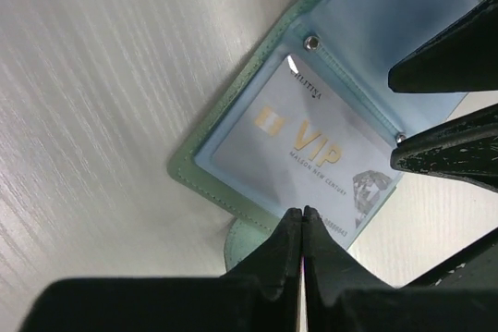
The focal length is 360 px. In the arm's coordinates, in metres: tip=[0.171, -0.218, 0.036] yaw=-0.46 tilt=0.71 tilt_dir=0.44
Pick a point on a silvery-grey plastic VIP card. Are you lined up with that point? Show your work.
Silvery-grey plastic VIP card: at (298, 151)
Spot straight below the gripper: (284, 201)
Offset right in the picture ≈ 0.008 m
Offset up in the picture ≈ 0.023 m
Picture right, in the arm's axes = (cos(yaw), sin(yaw)) = (cos(-0.46), sin(-0.46)) = (0.896, -0.444)
Picture up, in the arm's axes = (-sin(yaw), cos(yaw)) = (0.444, 0.896)
Move = offset right × picture right + offset up × picture up = 0.008 × (0.896, -0.444) + 0.023 × (0.444, 0.896) = (0.017, 0.017) m
Goal = tip + move = (0.171, -0.218) + (0.017, 0.017) = (0.188, -0.201) m
Distance to move = √(0.017² + 0.017²) = 0.024 m
Lined up (within 0.02 m)? 0.024 ≥ 0.02, so no
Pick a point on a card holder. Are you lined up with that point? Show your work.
Card holder: at (382, 1)
Spot straight below the gripper: (284, 201)
Offset right in the picture ≈ 0.046 m
Offset up in the picture ≈ 0.084 m
Picture right, in the arm's axes = (cos(yaw), sin(yaw)) = (cos(-0.46), sin(-0.46)) = (0.896, -0.444)
Picture up, in the arm's axes = (-sin(yaw), cos(yaw)) = (0.444, 0.896)
Move = offset right × picture right + offset up × picture up = 0.046 × (0.896, -0.444) + 0.084 × (0.444, 0.896) = (0.079, 0.055) m
Goal = tip + move = (0.171, -0.218) + (0.079, 0.055) = (0.250, -0.163) m
Distance to move = √(0.079² + 0.055²) = 0.096 m
Lined up (within 0.02 m)? 0.096 ≥ 0.02, so no
